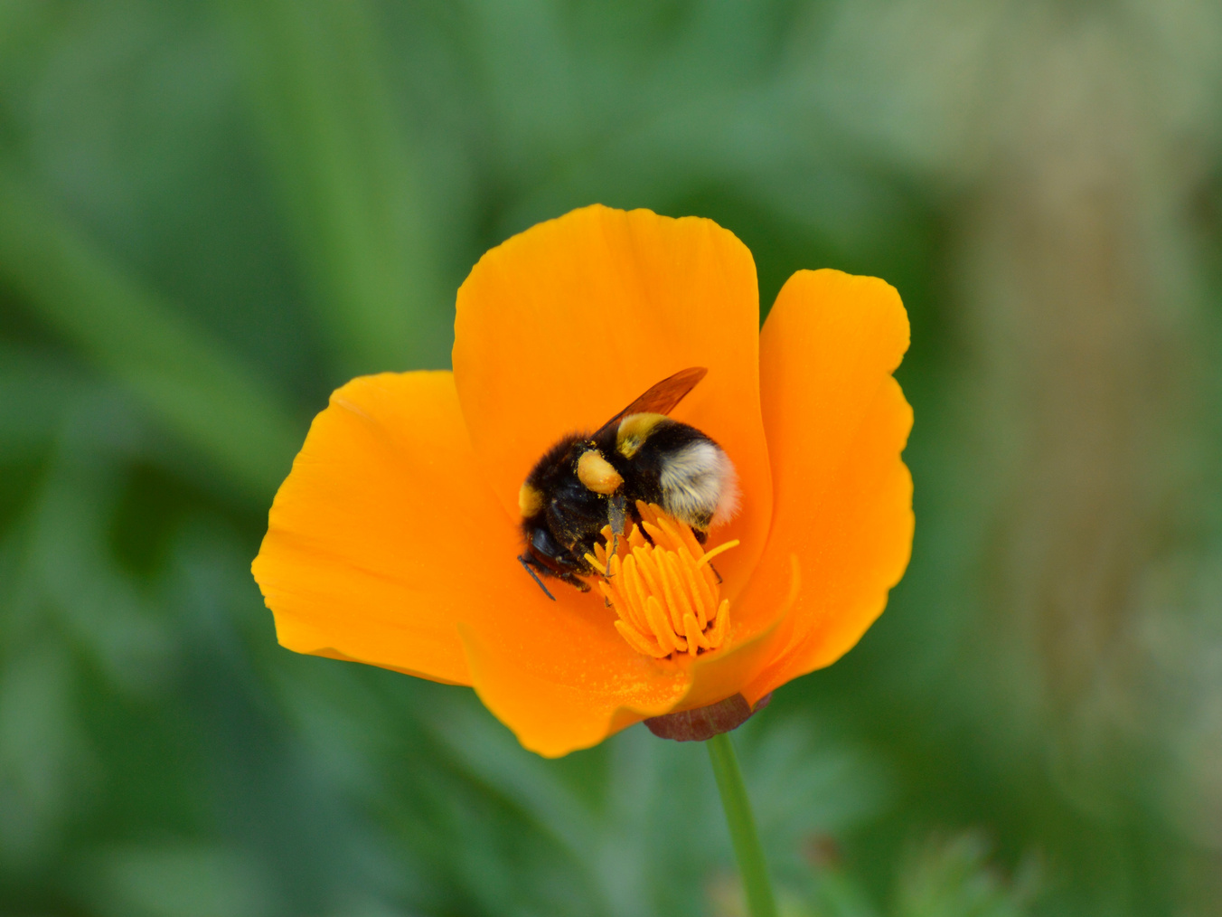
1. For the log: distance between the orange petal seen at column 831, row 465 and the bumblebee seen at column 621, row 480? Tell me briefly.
Approximately 0.022 m.
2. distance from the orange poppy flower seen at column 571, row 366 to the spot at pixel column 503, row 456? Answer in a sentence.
I'd say 0.009 m.
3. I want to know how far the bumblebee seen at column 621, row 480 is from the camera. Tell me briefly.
Somewhere near 0.158 m.
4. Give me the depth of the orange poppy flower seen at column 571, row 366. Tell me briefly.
Estimated at 0.158 m.
